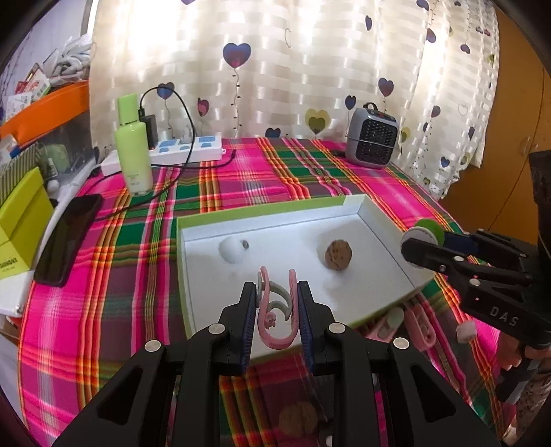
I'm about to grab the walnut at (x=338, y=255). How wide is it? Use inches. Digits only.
1.1

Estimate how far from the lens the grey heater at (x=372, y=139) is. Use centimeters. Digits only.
38.4

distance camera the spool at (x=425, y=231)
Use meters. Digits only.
0.127

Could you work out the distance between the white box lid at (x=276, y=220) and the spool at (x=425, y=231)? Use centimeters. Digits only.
16.2

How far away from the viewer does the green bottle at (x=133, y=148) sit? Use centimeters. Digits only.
22.3

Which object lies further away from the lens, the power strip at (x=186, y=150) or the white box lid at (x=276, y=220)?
power strip

